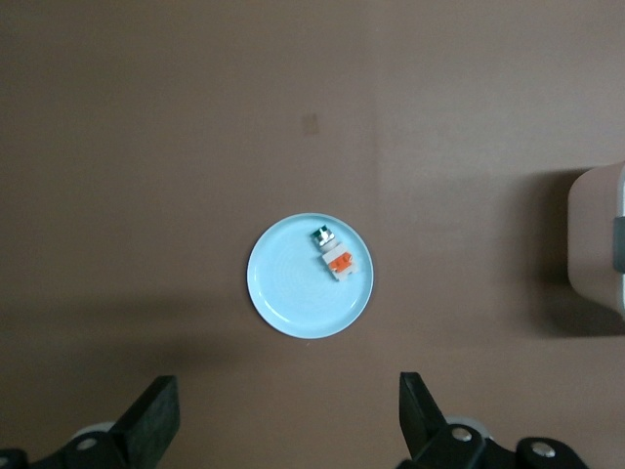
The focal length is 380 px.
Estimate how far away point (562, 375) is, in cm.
58.2
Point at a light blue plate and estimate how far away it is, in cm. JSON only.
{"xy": [296, 293], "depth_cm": 56.8}
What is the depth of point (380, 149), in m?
0.557
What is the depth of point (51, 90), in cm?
54.6
